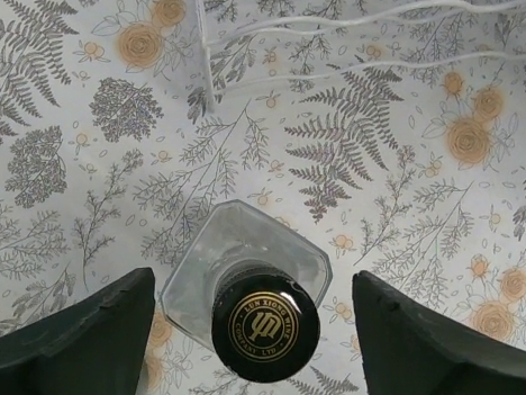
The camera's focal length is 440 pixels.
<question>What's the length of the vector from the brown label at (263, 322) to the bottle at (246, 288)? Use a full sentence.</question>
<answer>Measured in 3D, the distance from the brown label at (263, 322) to the bottle at (246, 288) is 1.0 centimeters.</answer>
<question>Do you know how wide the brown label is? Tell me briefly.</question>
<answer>The estimated width of the brown label is 1.8 centimeters.</answer>
